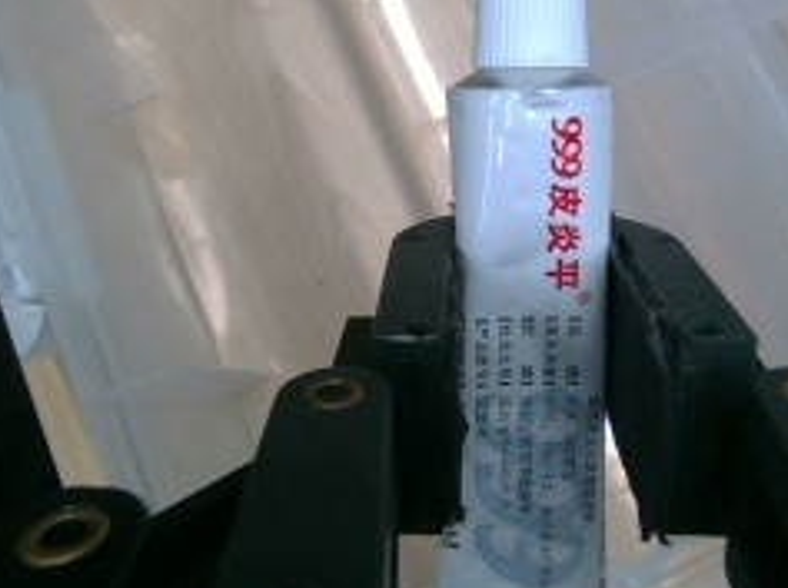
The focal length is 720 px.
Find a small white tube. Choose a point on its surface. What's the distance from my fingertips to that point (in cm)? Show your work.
Where the fingertips would meet: at (524, 287), depth ≈ 11.2 cm
Small white tube: at (530, 107), depth ≈ 9.1 cm
Forward = object depth − fingertip depth = 9.1 − 11.2 = -2.1 cm
Right of the fingertips ≈ -0.1 cm
Down from the fingertips ≈ -2.4 cm
Straight-line distance = √(forward² + right² + down²) = √((-2.1)² + (-0.1)² + (-2.4)²) = 3.2 cm
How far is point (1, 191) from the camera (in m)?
0.175
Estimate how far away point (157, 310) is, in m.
0.265
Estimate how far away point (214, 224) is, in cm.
27.2
